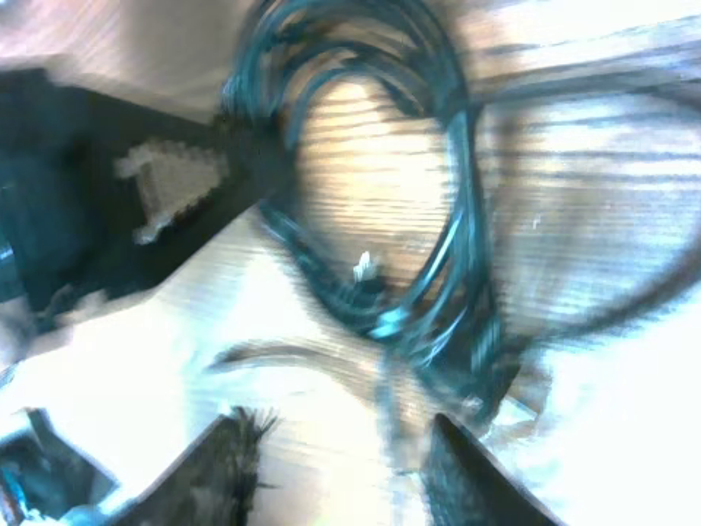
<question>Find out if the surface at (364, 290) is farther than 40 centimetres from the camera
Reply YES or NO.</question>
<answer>NO</answer>
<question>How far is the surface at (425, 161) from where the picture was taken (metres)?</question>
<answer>Around 0.163 metres</answer>
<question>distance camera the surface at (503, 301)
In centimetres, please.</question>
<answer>Around 16.4 centimetres</answer>
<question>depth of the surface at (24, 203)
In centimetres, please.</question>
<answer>Around 11.4 centimetres</answer>
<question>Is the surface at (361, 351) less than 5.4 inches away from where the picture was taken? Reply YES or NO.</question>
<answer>NO</answer>
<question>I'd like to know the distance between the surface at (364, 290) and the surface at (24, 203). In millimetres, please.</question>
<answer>Around 126 millimetres</answer>
